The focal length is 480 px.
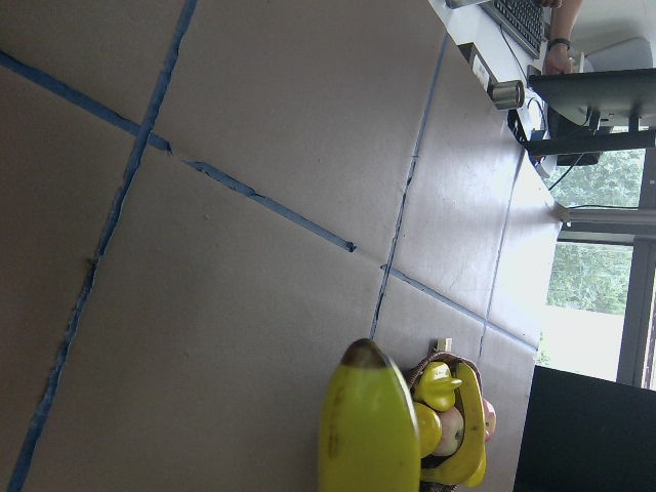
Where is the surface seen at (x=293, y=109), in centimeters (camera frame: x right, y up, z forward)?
(-3.7, 14.9, 51.1)

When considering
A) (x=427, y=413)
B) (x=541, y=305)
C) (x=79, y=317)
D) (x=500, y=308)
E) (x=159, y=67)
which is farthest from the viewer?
(x=541, y=305)

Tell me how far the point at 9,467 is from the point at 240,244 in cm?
25.0

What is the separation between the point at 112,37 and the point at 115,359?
9.78 inches

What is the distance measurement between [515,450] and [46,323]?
3.837 feet

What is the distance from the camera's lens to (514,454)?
1.183m

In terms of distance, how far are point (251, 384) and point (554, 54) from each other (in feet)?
4.670

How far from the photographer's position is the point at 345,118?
57.9 centimetres

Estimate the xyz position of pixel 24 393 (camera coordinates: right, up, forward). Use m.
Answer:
(-0.212, -0.100, 0.330)

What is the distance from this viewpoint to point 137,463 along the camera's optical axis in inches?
15.79

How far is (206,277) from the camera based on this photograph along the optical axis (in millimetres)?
441

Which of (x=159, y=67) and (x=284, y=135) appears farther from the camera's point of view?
(x=284, y=135)

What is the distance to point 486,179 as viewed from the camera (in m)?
0.926

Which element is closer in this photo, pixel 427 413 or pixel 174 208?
pixel 174 208

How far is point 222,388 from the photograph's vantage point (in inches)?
18.35

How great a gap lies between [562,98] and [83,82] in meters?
1.007

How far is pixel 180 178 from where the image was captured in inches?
16.24

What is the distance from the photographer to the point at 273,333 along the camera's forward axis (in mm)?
512

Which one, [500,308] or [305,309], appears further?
[500,308]

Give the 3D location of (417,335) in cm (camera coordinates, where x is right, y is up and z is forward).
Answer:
(14.2, -13.8, 75.8)

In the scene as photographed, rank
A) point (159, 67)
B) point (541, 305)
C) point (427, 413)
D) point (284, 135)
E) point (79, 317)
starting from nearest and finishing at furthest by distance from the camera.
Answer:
point (79, 317), point (159, 67), point (284, 135), point (427, 413), point (541, 305)

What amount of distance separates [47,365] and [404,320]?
0.497 m

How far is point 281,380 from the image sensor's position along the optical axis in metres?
0.528
